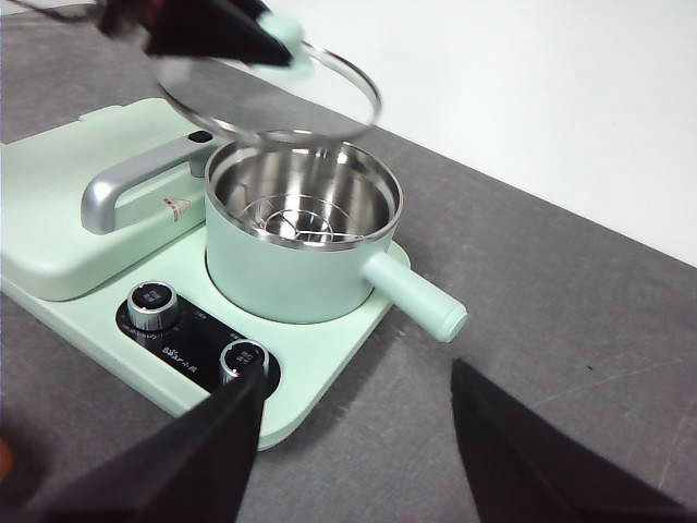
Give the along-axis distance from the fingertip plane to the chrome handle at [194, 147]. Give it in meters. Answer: 0.322
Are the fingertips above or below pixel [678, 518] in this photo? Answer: above
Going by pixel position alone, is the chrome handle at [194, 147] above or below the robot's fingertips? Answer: above
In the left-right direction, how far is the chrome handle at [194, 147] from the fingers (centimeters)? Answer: 13.9 left
